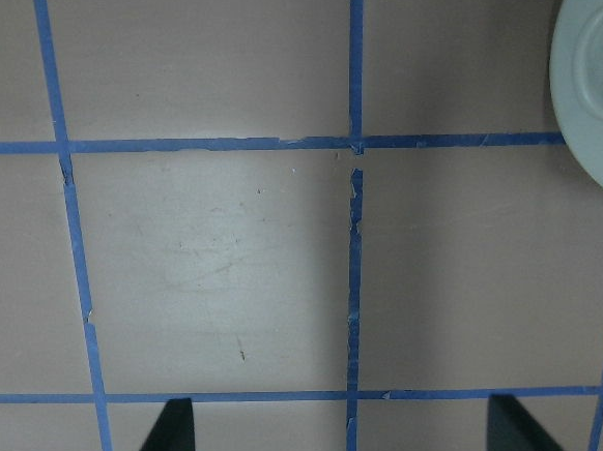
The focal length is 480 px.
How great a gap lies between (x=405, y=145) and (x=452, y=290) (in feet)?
0.446

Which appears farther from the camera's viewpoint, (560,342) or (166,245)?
(560,342)

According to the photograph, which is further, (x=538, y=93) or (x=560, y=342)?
(x=560, y=342)

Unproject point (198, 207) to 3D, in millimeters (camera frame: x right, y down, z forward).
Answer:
(-87, -15, 403)

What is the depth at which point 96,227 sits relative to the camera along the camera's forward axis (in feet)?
1.337

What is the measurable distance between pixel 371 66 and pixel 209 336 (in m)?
0.270

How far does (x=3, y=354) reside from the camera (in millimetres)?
439

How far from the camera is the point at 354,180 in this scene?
39.8 centimetres

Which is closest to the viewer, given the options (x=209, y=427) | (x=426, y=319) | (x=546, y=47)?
(x=546, y=47)

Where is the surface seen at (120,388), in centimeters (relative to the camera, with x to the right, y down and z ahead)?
(-17.1, 15.4, 44.9)

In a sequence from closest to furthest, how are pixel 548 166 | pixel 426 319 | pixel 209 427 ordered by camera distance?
pixel 548 166
pixel 426 319
pixel 209 427

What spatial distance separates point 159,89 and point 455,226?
267mm

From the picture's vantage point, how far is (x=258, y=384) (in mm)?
449

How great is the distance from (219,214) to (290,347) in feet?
0.456

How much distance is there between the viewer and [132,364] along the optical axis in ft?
1.453

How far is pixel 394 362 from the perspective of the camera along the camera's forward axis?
443 mm

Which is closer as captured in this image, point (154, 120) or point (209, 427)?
point (154, 120)

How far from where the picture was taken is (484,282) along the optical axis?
0.423 m

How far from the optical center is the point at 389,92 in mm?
380

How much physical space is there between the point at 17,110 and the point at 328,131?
0.249 m

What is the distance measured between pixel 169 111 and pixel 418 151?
202mm

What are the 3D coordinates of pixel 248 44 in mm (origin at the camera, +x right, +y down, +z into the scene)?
(-41, -138, 371)

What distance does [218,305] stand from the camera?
0.427 metres
